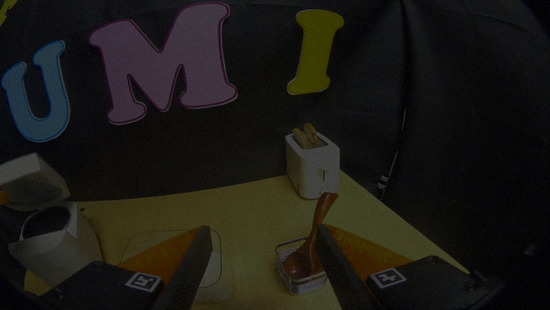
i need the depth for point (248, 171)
Around 0.712m
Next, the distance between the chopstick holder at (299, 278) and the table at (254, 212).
Around 0.320m
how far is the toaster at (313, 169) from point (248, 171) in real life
Around 0.244m
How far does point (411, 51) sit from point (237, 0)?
Around 0.593m
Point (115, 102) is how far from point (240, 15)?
Around 0.399m
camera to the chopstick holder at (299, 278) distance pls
Around 0.284m
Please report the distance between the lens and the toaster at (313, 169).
Around 0.567m
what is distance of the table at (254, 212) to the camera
Around 0.587m
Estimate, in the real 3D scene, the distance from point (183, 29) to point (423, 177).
Around 0.866m
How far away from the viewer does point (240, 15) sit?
Around 0.407m
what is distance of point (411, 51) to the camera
Around 0.540m
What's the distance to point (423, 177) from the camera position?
Around 0.600m
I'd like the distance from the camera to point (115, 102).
Around 0.403m
